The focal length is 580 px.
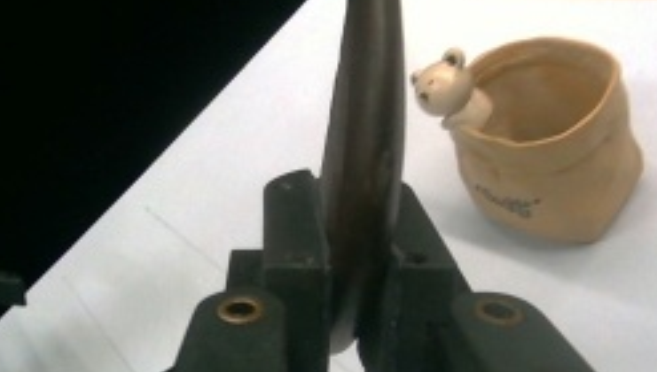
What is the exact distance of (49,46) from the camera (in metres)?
1.04

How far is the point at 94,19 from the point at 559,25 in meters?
0.93

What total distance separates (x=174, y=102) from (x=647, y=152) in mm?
1066

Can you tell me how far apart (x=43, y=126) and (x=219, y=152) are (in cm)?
72.3

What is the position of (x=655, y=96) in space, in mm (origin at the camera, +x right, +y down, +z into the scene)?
(178, -49, 330)

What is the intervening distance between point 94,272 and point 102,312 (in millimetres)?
54

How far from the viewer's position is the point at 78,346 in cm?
43.1

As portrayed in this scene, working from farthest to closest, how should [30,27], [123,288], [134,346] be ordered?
[30,27] > [123,288] > [134,346]

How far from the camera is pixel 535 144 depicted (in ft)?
0.81

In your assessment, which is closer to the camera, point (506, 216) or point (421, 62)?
point (506, 216)

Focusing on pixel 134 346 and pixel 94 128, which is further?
pixel 94 128

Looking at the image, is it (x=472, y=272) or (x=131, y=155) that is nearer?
(x=472, y=272)

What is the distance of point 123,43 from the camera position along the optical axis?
1.13 m

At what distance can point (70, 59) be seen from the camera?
1.07 m

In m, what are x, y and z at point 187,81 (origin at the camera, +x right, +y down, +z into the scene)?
(-0.309, -0.229, 1.243)

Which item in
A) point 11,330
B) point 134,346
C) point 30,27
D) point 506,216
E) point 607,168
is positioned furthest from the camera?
point 30,27

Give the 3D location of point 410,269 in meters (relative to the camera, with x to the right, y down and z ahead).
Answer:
(0.011, 0.011, 0.077)

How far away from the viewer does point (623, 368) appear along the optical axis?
25.0 centimetres

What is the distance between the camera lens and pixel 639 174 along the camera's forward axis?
0.945 ft

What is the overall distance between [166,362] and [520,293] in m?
0.23

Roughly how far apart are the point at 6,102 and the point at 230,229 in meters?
0.80

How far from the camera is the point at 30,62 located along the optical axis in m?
1.02

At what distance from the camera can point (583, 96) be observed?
290 millimetres
